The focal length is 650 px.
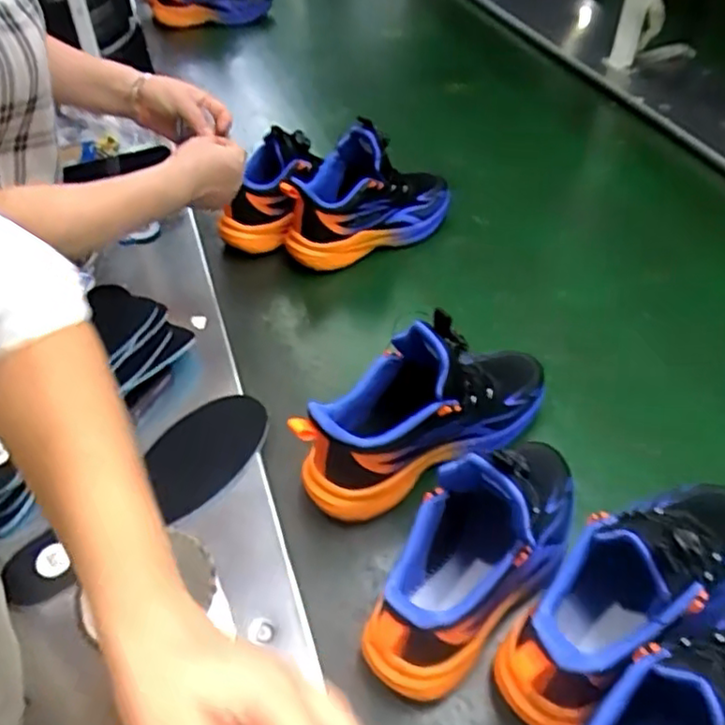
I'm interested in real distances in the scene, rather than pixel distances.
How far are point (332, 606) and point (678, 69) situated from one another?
1.340 meters

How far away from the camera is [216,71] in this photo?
1.482m

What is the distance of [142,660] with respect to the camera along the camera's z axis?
25.5cm

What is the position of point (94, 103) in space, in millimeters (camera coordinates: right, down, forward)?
(-339, -327, 826)

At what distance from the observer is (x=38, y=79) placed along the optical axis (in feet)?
1.981

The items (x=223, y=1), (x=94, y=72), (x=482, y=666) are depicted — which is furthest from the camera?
(x=223, y=1)

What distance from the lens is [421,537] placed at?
1.568 ft

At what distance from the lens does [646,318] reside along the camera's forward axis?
79.1 centimetres

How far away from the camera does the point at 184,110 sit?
0.769 metres

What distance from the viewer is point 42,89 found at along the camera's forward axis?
61.6cm

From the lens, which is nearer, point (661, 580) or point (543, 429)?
point (661, 580)

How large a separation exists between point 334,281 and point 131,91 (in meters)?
0.328

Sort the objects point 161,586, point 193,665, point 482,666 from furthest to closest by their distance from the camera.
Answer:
point 482,666 → point 161,586 → point 193,665

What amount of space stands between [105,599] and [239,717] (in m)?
0.077

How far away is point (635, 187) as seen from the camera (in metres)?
1.047

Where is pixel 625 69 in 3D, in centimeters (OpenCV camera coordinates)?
(53.5, -59.6, 133.1)

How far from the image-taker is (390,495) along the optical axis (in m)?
0.570

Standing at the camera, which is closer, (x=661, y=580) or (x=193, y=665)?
(x=193, y=665)

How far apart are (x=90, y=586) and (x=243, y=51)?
1406 millimetres

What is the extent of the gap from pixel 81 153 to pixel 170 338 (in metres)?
0.497

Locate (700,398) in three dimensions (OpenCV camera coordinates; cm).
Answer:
(37.1, 4.0, 71.7)

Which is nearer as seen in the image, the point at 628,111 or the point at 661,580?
the point at 661,580

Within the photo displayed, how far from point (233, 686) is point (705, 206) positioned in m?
0.978
